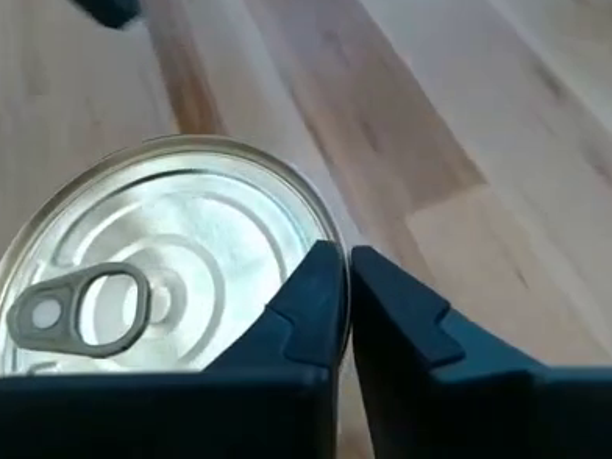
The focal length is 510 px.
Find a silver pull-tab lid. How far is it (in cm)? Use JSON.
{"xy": [44, 316], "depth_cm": 11.5}
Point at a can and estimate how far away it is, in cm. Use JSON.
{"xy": [147, 264], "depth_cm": 12.1}
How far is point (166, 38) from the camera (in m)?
0.213
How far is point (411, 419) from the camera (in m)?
0.063
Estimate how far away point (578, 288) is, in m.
0.137
